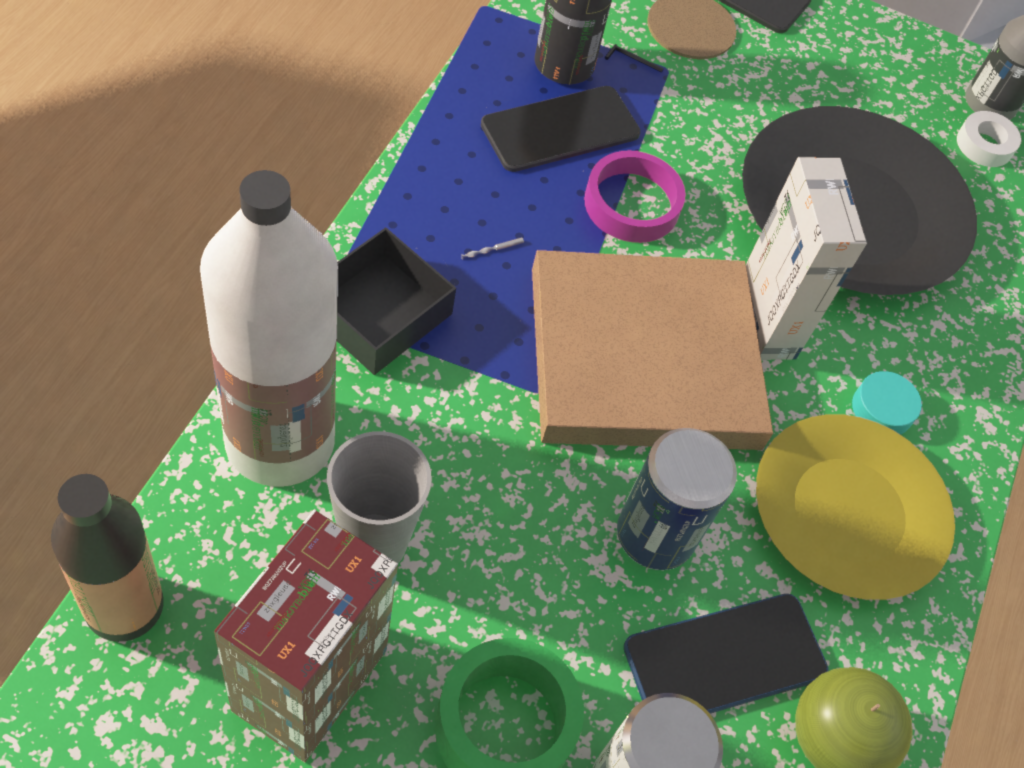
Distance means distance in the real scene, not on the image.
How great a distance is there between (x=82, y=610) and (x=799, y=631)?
21.10 inches

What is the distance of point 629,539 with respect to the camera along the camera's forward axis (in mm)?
972

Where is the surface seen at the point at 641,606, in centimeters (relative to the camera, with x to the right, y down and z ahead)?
(10.1, 17.4, 97.1)

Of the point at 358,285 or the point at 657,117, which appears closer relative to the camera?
the point at 358,285

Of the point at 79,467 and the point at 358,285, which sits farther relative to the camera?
the point at 79,467

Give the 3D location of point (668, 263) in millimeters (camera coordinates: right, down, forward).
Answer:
(140, -108, 1111)

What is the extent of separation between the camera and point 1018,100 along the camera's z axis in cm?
128.3

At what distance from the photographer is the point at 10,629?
168.8 centimetres

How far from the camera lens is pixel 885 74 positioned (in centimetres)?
132.3

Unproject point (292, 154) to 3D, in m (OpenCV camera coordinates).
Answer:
(-0.386, -0.403, 2.181)

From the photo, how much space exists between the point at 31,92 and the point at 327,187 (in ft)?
1.805

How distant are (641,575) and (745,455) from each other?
5.89 inches

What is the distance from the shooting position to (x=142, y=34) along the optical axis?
2.281m

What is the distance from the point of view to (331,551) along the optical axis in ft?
2.569

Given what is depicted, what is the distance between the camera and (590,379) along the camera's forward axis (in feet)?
3.402

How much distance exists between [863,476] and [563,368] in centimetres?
27.2

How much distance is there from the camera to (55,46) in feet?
7.345

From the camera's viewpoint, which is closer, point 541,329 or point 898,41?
point 541,329

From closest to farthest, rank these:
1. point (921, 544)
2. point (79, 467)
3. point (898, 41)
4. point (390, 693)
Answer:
point (390, 693)
point (921, 544)
point (898, 41)
point (79, 467)

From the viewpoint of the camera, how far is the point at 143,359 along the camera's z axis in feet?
6.334

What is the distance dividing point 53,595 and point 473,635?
0.992m

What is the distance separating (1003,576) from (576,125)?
114.4 cm

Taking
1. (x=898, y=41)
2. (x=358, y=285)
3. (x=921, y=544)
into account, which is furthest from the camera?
(x=898, y=41)
